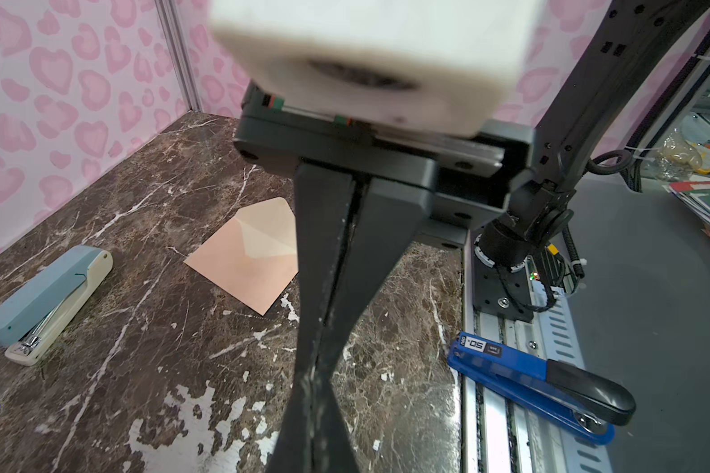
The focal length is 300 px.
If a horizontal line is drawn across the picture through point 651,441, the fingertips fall above it.
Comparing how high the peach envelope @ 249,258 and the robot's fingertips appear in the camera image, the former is higher.
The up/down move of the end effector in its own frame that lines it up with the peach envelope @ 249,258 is 179 mm down.
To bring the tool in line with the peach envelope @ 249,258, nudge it left.
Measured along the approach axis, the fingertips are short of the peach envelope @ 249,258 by 337 mm.
